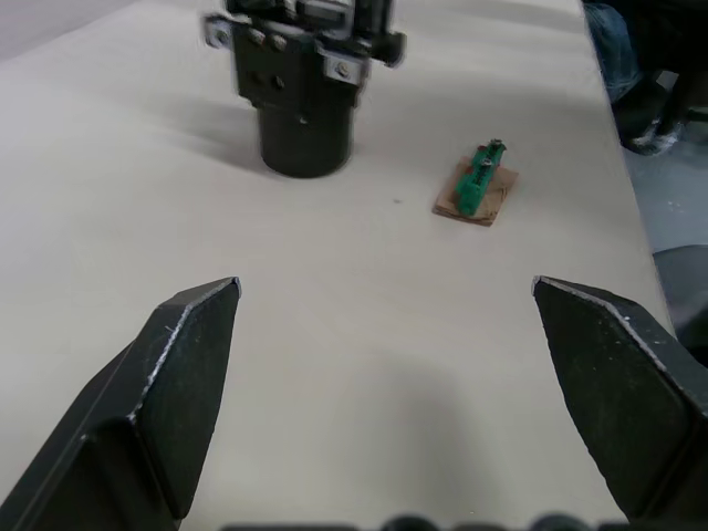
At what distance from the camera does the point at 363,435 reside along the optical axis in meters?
0.125

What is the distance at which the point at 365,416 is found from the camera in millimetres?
129

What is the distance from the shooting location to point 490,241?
188 mm

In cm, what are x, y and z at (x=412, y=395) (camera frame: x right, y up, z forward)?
(1.8, -4.1, 13.4)

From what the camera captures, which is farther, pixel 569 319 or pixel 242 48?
pixel 242 48

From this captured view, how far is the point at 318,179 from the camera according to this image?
21.4 centimetres

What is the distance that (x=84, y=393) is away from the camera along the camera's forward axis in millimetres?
61

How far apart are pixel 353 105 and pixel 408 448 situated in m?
0.146

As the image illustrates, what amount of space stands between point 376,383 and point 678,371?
0.087 metres

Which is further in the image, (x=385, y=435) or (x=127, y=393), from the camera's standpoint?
(x=385, y=435)

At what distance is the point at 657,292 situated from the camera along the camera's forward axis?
0.563ft

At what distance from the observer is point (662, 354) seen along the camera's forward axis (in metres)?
0.064

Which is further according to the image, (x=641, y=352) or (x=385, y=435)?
(x=385, y=435)

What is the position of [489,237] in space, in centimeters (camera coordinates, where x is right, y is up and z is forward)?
(5.9, 1.1, 19.1)

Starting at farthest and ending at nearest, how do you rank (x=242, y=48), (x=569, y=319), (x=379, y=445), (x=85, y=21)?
(x=85, y=21), (x=242, y=48), (x=379, y=445), (x=569, y=319)

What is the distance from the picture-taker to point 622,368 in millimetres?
70

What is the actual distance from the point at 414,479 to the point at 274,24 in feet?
0.553

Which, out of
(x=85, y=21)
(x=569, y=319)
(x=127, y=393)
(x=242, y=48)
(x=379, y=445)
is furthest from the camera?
(x=85, y=21)

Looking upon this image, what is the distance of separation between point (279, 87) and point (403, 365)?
0.120 m

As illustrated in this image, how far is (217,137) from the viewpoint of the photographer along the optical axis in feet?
0.757

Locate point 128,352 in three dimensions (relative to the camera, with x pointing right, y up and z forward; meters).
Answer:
(-0.034, -0.014, 0.066)

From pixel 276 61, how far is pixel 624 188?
18.1cm

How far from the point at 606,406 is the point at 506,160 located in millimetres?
181
